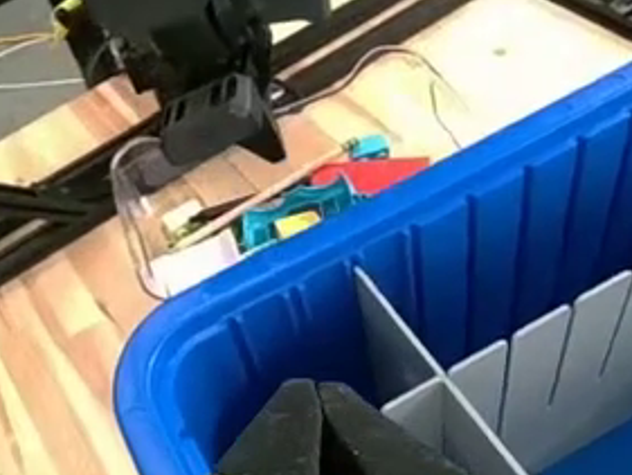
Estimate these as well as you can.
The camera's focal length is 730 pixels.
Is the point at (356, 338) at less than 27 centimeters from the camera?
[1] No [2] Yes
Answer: [1]
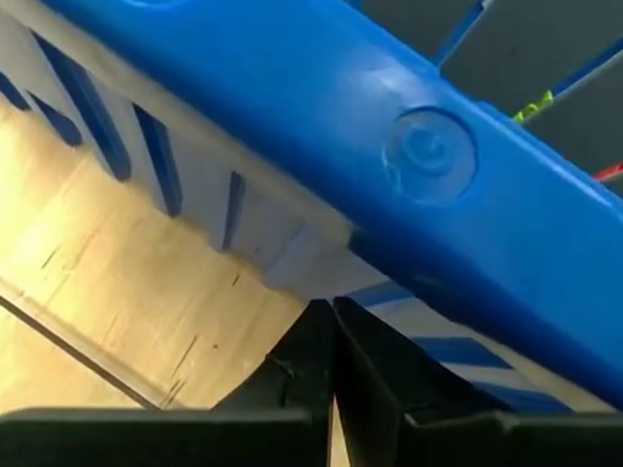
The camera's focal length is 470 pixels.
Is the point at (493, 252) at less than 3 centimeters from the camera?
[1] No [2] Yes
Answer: [1]
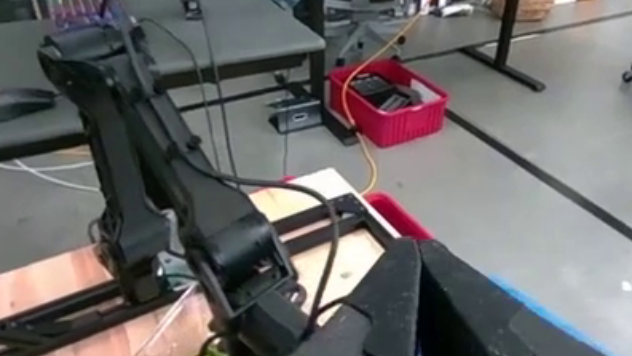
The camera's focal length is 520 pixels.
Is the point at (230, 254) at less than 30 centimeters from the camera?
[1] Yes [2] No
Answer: [2]
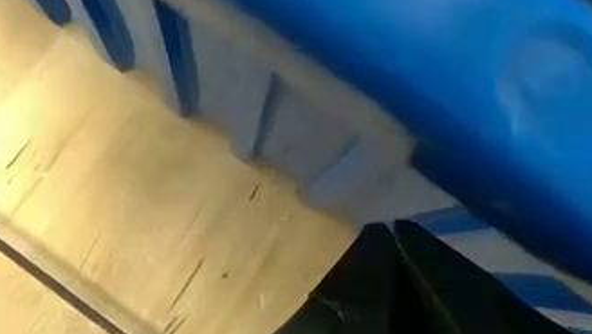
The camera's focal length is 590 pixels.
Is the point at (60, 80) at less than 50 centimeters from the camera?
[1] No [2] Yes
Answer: [2]
